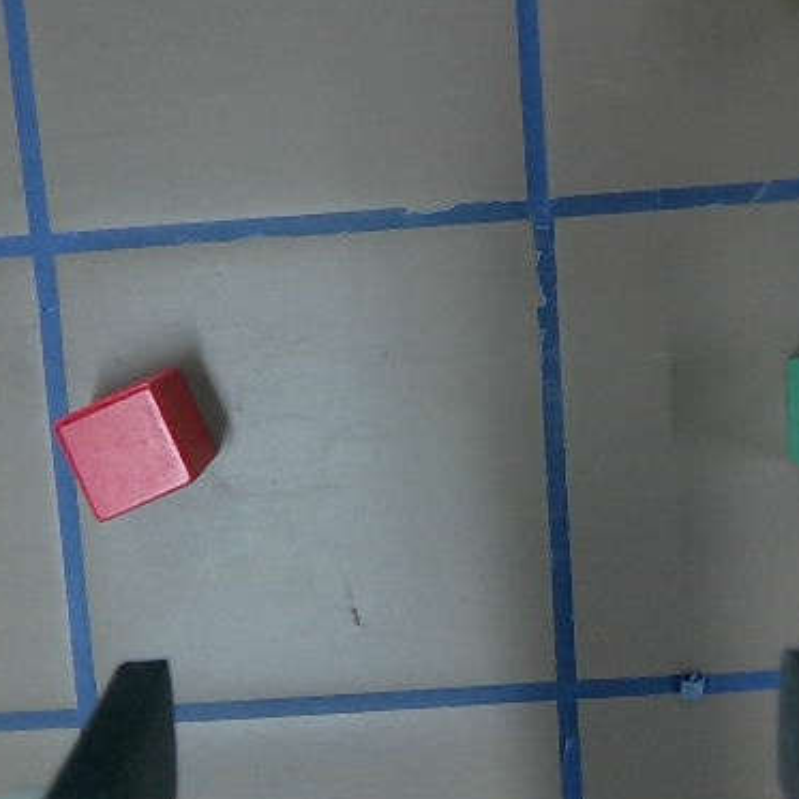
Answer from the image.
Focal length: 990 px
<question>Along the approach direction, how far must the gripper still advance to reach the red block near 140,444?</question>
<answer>10.8 inches</answer>
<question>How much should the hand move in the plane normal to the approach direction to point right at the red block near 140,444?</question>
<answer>Left 4.9 inches, then down 1.1 inches</answer>
